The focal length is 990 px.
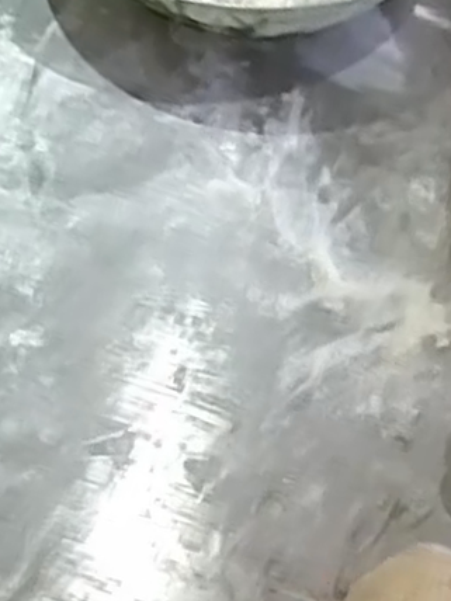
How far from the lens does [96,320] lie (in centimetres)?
52.0

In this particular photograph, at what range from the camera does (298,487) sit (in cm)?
47.5

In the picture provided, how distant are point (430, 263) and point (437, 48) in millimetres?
155

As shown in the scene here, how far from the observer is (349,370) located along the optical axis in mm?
501

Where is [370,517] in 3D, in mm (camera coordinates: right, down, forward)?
(70, 105, 467)

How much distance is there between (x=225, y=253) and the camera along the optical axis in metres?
0.536

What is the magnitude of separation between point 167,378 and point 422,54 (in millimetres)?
264

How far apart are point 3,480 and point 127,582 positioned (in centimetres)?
8.0

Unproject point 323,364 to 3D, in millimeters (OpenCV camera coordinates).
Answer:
(50, 33, 502)

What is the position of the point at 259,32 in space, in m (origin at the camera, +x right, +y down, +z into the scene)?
(0.020, -0.150, 0.571)

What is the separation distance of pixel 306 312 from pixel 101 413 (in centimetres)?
11.8

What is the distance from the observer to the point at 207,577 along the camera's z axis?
452mm

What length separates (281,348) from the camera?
19.92 inches

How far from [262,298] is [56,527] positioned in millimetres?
156

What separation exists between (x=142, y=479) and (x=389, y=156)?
0.237m

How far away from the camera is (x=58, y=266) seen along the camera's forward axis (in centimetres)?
53.8

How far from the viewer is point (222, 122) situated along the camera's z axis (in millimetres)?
581

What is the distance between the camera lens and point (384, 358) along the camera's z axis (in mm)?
504
